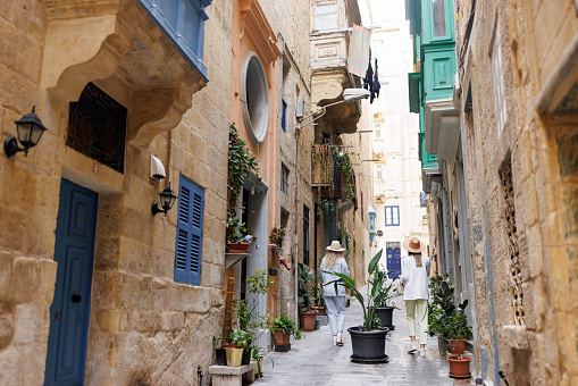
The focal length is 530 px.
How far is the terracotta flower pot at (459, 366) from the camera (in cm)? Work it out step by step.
Endpoints: (447, 359), (471, 359)
Actual size ~ 30.2 cm
Size in the image = 471 - 447 = 24 px
Depth = focal length * actual size / size in the image = 530 * 30.2 / 24 = 666.9 cm
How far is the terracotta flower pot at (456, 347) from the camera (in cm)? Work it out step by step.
Endpoints: (448, 346), (465, 346)
Actual size ~ 23.1 cm
Size in the image = 465 - 448 = 17 px
Depth = focal length * actual size / size in the image = 530 * 23.1 / 17 = 720.2 cm
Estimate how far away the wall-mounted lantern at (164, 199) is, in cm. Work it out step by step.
Endpoints: (170, 185), (152, 215)
Actual size ~ 37.4 cm
Size in the image = sqrt((170 - 152)**2 + (215 - 185)**2) = 35 px
Depth = focal length * actual size / size in the image = 530 * 37.4 / 35 = 566.3 cm
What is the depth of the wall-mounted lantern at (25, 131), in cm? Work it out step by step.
Endpoints: (40, 118), (5, 154)
Actual size ~ 33.3 cm
Size in the image = sqrt((40 - 5)**2 + (154 - 118)**2) = 50 px
Depth = focal length * actual size / size in the image = 530 * 33.3 / 50 = 353.0 cm
